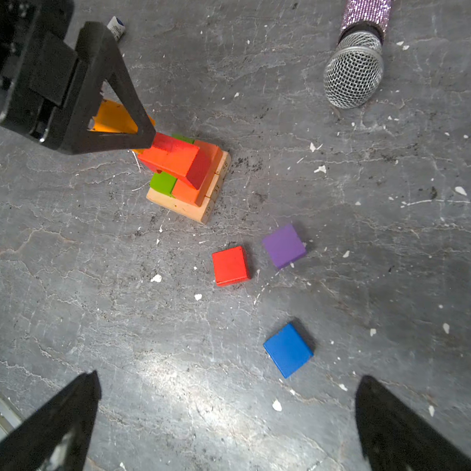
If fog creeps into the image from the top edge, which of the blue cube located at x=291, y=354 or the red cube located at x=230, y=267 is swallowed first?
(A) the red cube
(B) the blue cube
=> A
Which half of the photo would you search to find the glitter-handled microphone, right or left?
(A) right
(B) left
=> A
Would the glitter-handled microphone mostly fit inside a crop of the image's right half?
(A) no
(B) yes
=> B
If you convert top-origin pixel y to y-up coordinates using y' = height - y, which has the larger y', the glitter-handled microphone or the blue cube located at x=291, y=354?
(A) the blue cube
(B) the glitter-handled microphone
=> B
